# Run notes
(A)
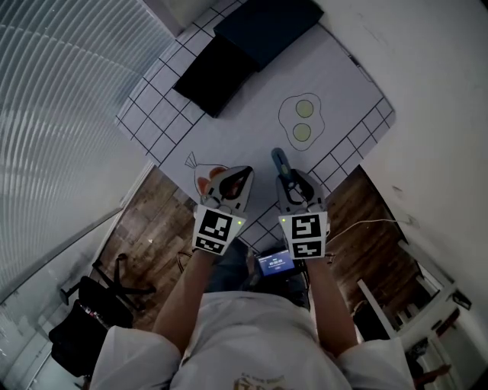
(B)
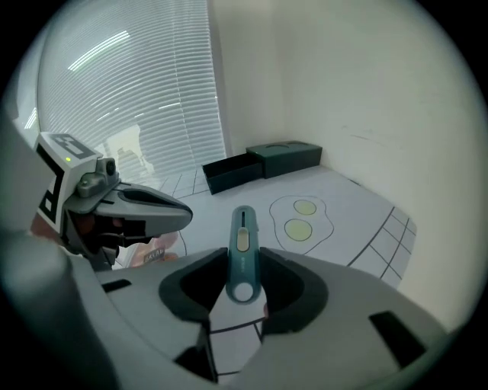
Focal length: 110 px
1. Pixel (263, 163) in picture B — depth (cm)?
30.8 cm
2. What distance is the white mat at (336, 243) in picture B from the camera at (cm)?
13.9 cm
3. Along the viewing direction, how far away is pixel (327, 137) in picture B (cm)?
31.1 cm
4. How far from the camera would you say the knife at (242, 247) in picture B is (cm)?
11.4 cm
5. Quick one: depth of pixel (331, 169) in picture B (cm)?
33.1 cm
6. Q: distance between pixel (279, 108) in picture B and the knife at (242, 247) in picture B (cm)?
59.1 cm
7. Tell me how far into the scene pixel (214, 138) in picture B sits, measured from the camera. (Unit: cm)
47.2 cm
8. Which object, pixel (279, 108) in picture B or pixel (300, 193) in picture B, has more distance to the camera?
pixel (279, 108) in picture B
